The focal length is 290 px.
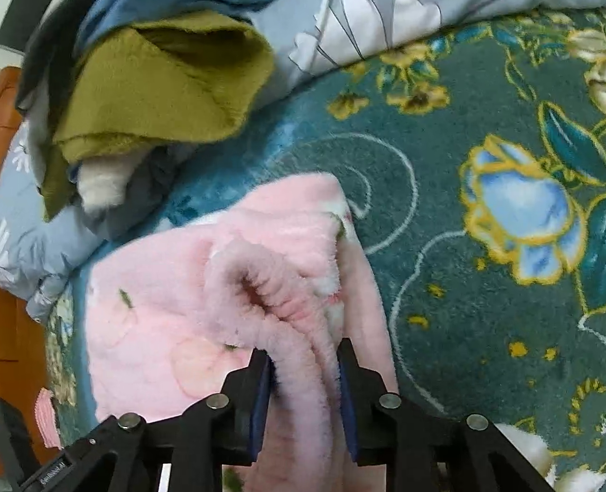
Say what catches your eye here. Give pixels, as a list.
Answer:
- grey floral quilt (398,8)

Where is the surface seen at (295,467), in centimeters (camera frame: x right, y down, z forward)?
(-0.3, 8.1, 8.4)

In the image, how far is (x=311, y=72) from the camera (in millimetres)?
210

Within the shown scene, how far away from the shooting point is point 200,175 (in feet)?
0.904

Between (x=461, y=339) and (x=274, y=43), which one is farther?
(x=274, y=43)

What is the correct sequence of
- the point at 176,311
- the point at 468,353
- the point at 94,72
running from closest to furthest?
1. the point at 468,353
2. the point at 176,311
3. the point at 94,72

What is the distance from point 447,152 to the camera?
0.497 feet

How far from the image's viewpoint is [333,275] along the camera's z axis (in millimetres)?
116

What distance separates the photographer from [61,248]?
0.425 meters

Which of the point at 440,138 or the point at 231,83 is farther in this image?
the point at 231,83

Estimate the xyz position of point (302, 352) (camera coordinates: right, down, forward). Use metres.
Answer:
(0.000, 0.037, 0.098)

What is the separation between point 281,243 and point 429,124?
0.403ft

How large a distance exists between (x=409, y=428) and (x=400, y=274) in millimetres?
103

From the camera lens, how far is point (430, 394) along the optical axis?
0.129 metres

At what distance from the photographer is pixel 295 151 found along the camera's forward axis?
0.702ft

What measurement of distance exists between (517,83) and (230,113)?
0.206 m

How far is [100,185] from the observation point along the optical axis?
24.7 centimetres
